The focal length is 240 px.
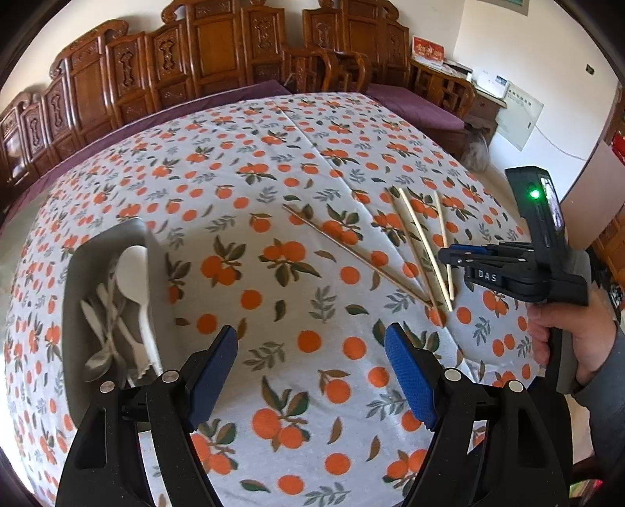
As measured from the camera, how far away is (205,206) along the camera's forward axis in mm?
287

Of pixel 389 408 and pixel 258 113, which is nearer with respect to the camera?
pixel 389 408

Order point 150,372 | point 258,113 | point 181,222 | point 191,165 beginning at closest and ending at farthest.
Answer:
point 150,372
point 181,222
point 191,165
point 258,113

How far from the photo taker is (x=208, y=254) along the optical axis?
9.75 inches

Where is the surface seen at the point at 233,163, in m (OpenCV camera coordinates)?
(-0.124, -0.161, 0.343)

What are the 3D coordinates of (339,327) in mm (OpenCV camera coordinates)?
(25, 56, 213)

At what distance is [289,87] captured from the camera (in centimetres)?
88.1

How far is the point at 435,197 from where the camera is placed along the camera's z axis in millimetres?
330

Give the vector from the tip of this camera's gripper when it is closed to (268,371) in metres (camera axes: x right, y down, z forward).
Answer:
(-0.037, 0.055, 0.056)

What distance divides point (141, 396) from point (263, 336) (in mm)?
144

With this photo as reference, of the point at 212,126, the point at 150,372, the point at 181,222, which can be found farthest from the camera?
the point at 212,126

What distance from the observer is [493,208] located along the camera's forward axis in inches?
13.25

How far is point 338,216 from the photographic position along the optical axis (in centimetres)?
28.8

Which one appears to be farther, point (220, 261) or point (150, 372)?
point (220, 261)

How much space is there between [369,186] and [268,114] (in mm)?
321

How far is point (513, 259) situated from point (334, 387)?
186 millimetres

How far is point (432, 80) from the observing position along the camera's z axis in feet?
3.101

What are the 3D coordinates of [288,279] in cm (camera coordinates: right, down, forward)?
(-2.4, 1.4, 23.7)

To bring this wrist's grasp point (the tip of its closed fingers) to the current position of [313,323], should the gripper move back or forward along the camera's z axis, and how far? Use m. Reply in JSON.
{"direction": "forward", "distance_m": 0.083}

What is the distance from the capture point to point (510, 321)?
220 mm

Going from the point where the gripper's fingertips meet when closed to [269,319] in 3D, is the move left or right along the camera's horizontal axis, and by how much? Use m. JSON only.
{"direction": "left", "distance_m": 0.038}

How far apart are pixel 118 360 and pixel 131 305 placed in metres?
0.063

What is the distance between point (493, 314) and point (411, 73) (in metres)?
1.572

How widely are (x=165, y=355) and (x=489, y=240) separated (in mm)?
418

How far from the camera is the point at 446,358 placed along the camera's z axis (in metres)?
0.198

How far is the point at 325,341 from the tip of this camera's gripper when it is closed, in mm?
82
